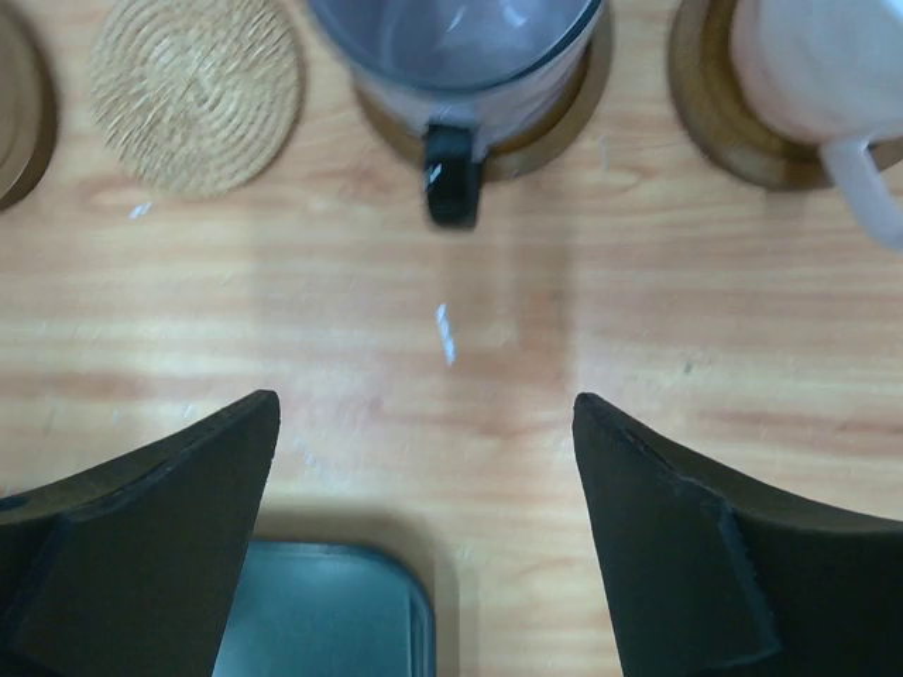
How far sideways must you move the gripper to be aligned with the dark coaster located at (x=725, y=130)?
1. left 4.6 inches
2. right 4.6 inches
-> 2
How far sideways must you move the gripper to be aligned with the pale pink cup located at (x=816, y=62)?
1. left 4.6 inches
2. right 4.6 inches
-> 2
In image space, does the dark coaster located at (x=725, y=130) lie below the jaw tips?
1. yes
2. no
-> 2
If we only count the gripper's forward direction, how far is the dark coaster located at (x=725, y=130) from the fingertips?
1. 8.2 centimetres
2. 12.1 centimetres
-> 2
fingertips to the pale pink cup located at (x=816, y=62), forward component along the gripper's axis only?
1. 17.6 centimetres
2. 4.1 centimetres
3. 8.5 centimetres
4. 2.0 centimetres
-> 3
